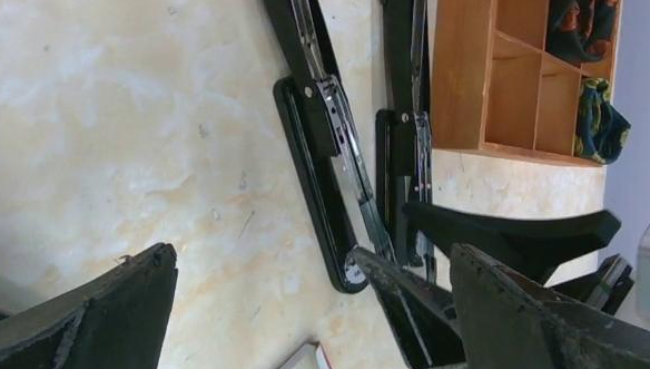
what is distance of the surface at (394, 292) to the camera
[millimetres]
Around 273 millimetres
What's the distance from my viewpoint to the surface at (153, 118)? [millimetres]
Around 240 millimetres
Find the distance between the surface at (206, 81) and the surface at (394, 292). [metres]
Around 0.156 metres
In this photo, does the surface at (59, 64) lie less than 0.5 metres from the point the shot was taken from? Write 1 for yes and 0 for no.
1
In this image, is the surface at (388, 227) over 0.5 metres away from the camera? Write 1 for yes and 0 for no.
0
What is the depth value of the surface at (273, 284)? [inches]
Around 11.8 inches
